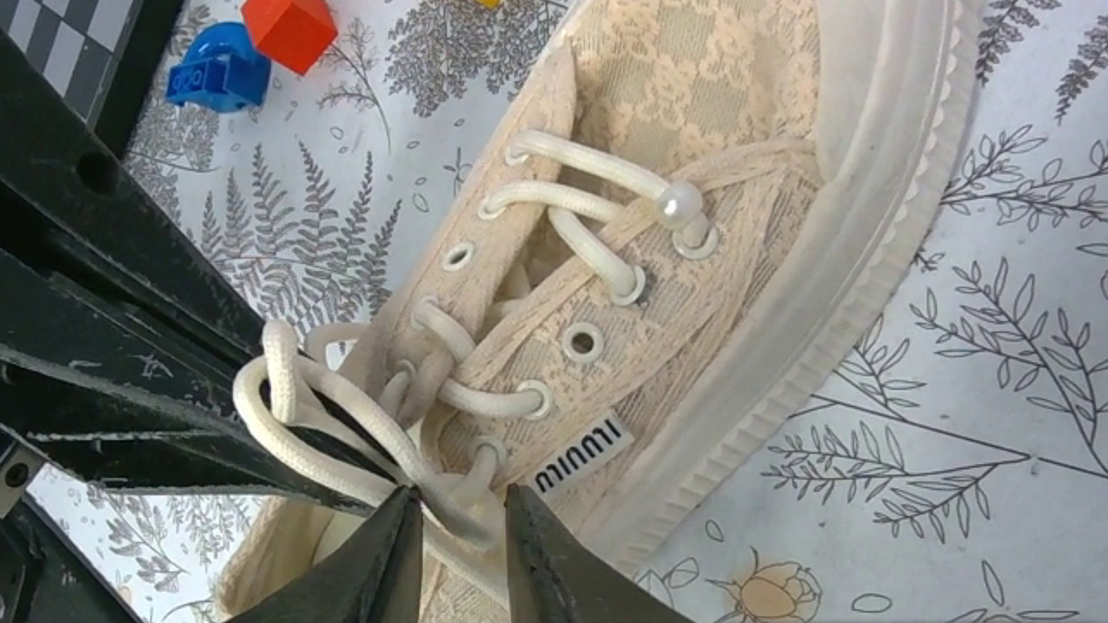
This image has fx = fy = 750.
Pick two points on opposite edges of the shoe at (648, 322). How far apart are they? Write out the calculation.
True size ≈ 9.8 cm
Endpoints: (478, 161), (767, 436)
Apparent size = √((767 - 478)² + (436 - 161)²) = 399 px
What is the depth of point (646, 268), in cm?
15.5
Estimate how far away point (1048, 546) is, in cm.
15.5
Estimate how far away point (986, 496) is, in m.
0.162
